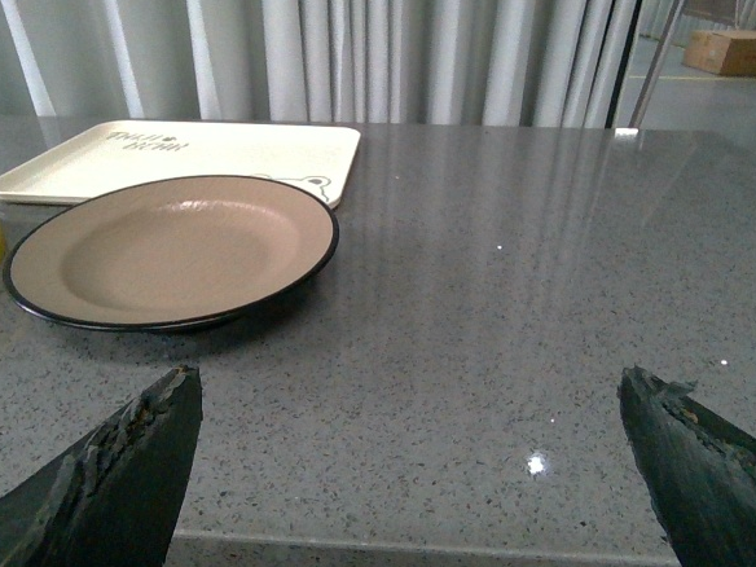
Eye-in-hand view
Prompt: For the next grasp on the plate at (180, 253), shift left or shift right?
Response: left

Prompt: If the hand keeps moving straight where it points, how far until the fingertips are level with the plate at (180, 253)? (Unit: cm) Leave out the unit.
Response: 28.0

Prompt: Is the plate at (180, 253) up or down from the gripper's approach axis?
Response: down

